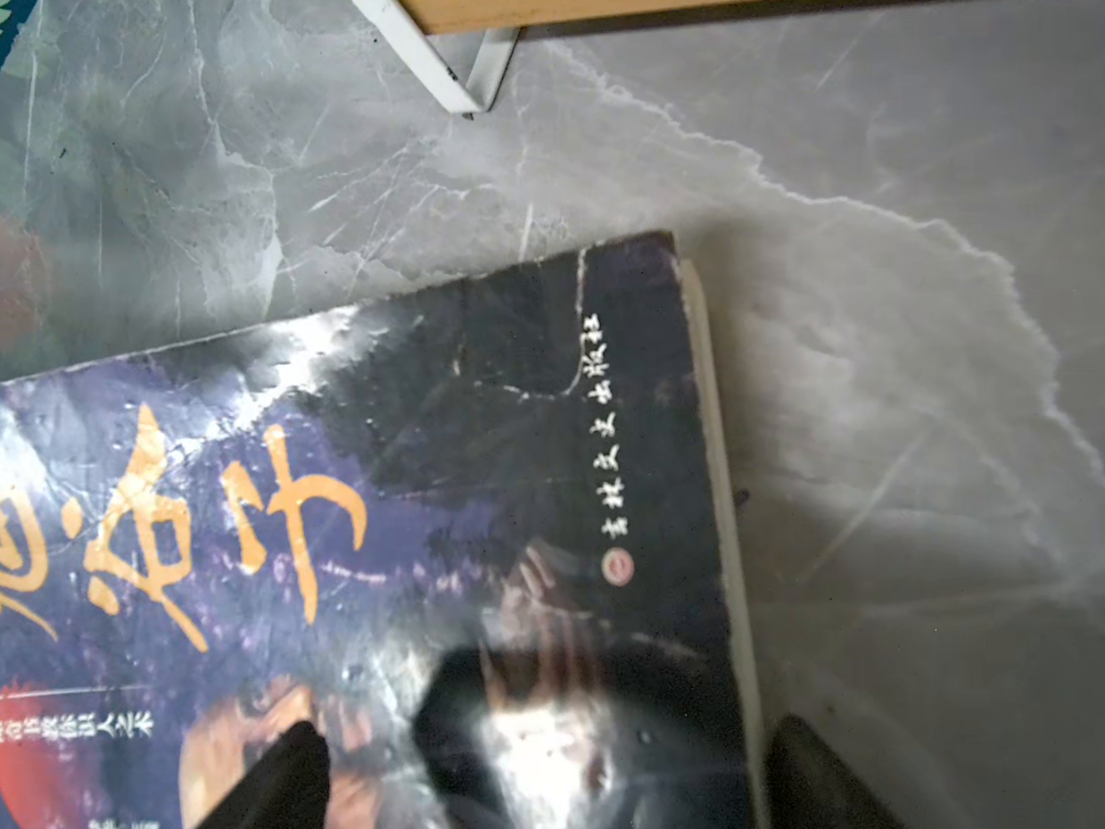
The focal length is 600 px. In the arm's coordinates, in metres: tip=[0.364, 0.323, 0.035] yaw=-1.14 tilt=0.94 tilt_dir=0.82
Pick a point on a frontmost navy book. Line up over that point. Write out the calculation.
Frontmost navy book: at (380, 519)
Where the gripper would land: (536, 750)
Error right in the image ~ -0.026 m
Error up in the image ~ 0.035 m
Image right, in the arm's axes = (cos(yaw), sin(yaw)) = (cos(-1.14), sin(-1.14)) = (0.418, -0.909)
Image up, in the arm's axes = (-sin(yaw), cos(yaw)) = (0.909, 0.418)
Move = error right * image right + error up * image up = -0.026 * (0.418, -0.909) + 0.035 * (0.909, 0.418) = (0.021, 0.038) m
New position = tip + move = (0.364, 0.323) + (0.021, 0.038) = (0.385, 0.361) m
Distance to move = sqrt(0.021**2 + 0.038**2) = 0.043 m
Lined up before moving (within 0.02 m)? 0.043 >= 0.02, so no
